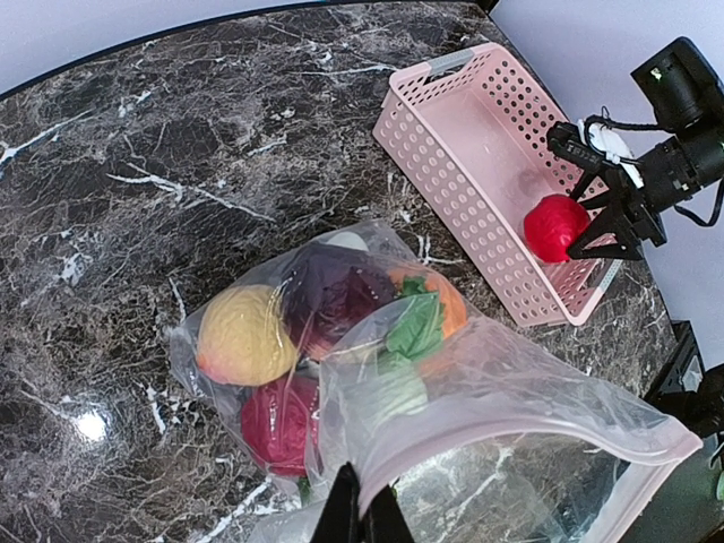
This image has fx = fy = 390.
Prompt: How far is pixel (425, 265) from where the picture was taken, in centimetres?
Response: 38.2

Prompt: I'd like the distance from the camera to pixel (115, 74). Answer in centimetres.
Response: 33.5

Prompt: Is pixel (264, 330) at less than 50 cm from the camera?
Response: yes

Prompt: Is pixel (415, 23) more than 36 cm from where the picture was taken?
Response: yes

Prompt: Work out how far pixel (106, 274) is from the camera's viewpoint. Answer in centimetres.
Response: 28.8

